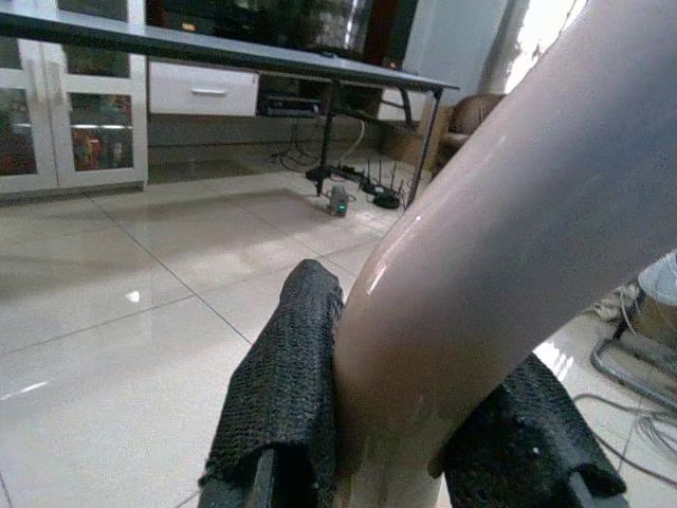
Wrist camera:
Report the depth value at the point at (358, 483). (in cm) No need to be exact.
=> About 7 centimetres
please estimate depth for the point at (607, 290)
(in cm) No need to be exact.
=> About 7 centimetres
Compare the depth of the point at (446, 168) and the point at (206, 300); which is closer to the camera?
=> The point at (446, 168)
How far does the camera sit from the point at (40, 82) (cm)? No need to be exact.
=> About 139 centimetres
